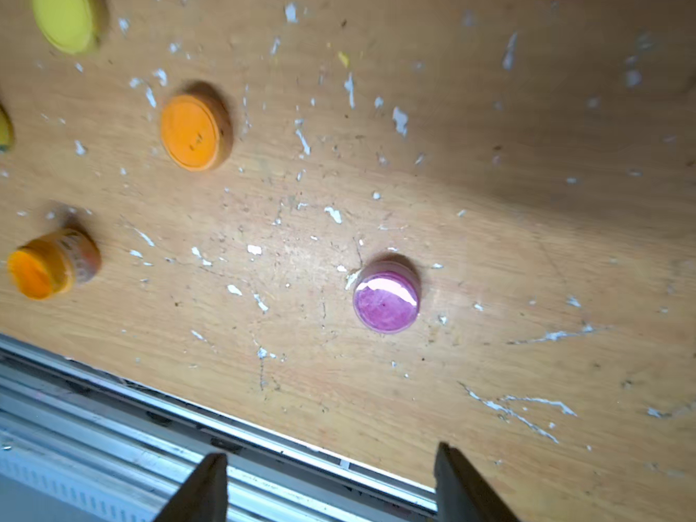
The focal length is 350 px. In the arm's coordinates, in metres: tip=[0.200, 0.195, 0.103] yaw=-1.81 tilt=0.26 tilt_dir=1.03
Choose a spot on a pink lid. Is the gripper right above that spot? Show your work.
Pink lid: pixel (386, 297)
Going straight down, the gripper lands at: (368, 309)
Gap right in the image ≈ 0.008 m
Gap up in the image ≈ 0.007 m
Image right, in the arm's axes = (cos(yaw), sin(yaw)) = (cos(-1.81), sin(-1.81)) = (-0.237, -0.972)
Image up, in the arm's axes = (-sin(yaw), cos(yaw)) = (0.972, -0.237)
Move = gap right * image right + gap up * image up = 0.008 * (-0.237, -0.972) + 0.007 * (0.972, -0.237) = (0.005, -0.009) m
Target = tip + move = (0.200, 0.195) + (0.005, -0.009) = (0.205, 0.186) m
Length of the move = sqrt(0.005^2 + (-0.009)^2) = 0.010 m
Lined up (within 0.02 m)? 0.010 < 0.02, so yes
